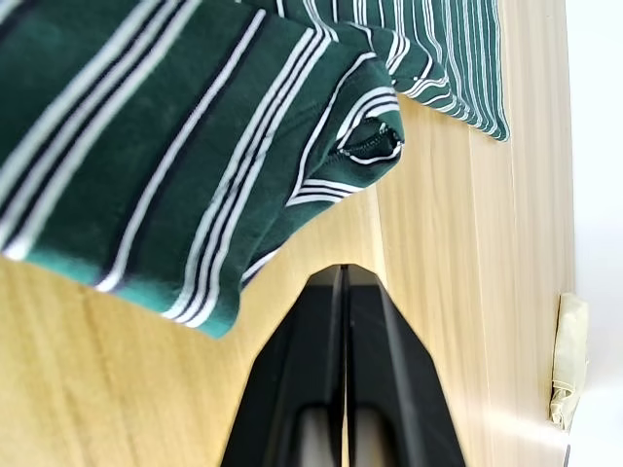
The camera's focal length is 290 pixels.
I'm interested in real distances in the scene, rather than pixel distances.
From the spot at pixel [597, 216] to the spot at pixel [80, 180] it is 79.5 cm.
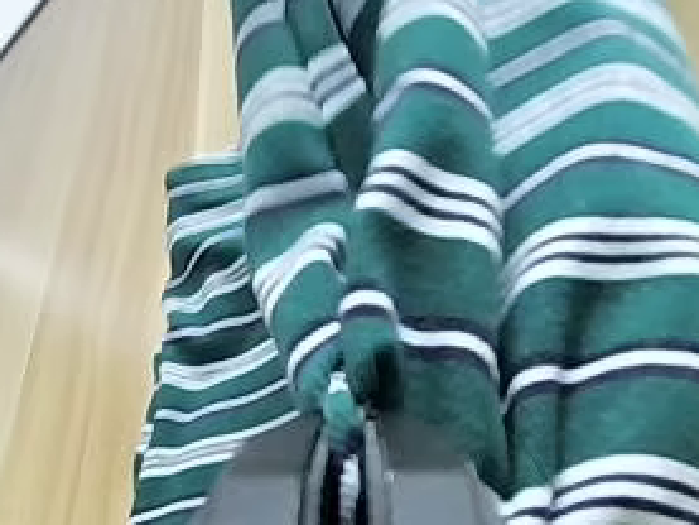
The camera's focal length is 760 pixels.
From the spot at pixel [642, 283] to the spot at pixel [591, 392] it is 2.0 cm.
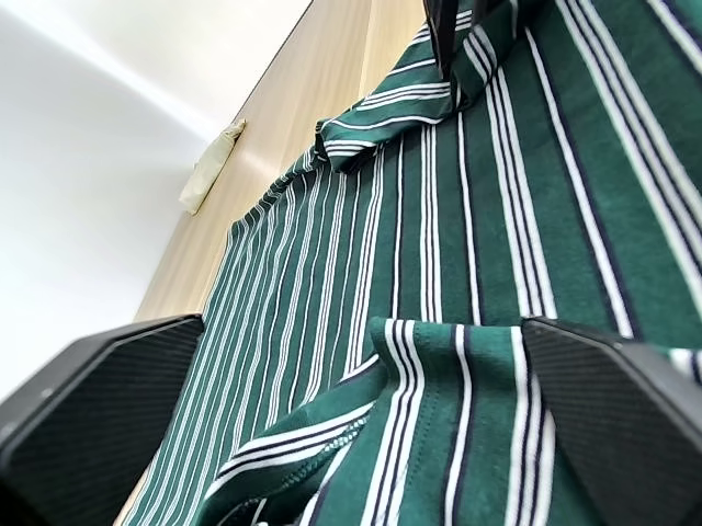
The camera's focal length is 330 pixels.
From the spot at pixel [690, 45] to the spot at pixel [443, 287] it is 11.0 cm.
